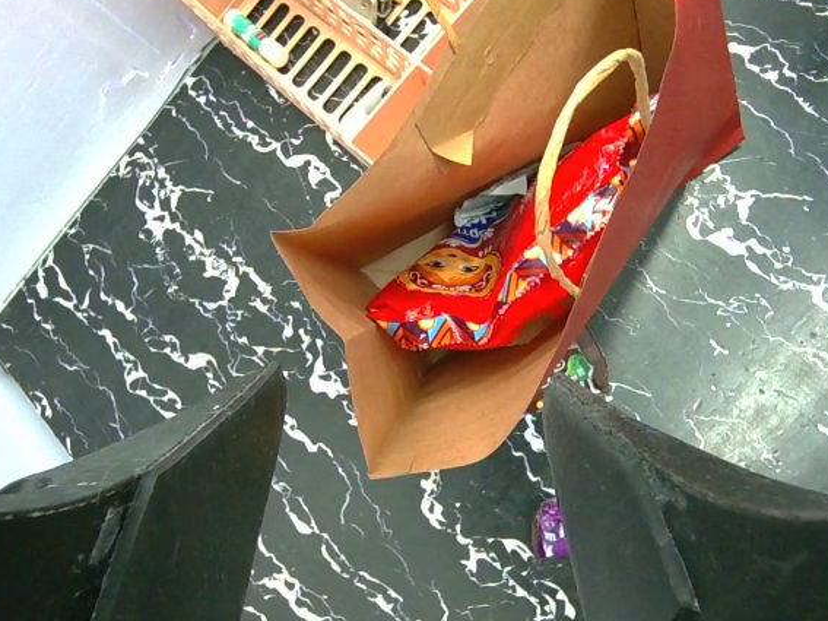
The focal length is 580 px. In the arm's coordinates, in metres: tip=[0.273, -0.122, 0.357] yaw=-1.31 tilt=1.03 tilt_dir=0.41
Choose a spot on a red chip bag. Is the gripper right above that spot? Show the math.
Red chip bag: pixel (484, 284)
Going straight down, the gripper lands at: (514, 387)
Error right in the image: about -0.005 m
Error up in the image: about 0.059 m
Image right, in the arm's axes = (cos(yaw), sin(yaw)) = (cos(-1.31), sin(-1.31)) = (0.258, -0.966)
Image up, in the arm's axes = (-sin(yaw), cos(yaw)) = (0.966, 0.258)
Move = error right * image right + error up * image up = -0.005 * (0.258, -0.966) + 0.059 * (0.966, 0.258) = (0.056, 0.020) m
Goal = tip + move = (0.273, -0.122) + (0.056, 0.020) = (0.329, -0.102) m
Distance to move = sqrt(0.056^2 + 0.020^2) = 0.059 m
Lined up (within 0.02 m)? 0.059 >= 0.02, so no
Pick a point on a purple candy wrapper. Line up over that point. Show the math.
Purple candy wrapper: pixel (549, 542)
Going straight down, the gripper lands at: (514, 387)
Error right in the image: about 0.027 m
Error up in the image: about -0.118 m
Image right, in the arm's axes = (cos(yaw), sin(yaw)) = (cos(-1.31), sin(-1.31)) = (0.258, -0.966)
Image up, in the arm's axes = (-sin(yaw), cos(yaw)) = (0.966, 0.258)
Move = error right * image right + error up * image up = 0.027 * (0.258, -0.966) + (-0.118) * (0.966, 0.258) = (-0.107, -0.057) m
Goal = tip + move = (0.273, -0.122) + (-0.107, -0.057) = (0.166, -0.179) m
Distance to move = sqrt((-0.107)^2 + (-0.057)^2) = 0.121 m
Lined up before the move (within 0.02 m)? 0.121 >= 0.02, so no
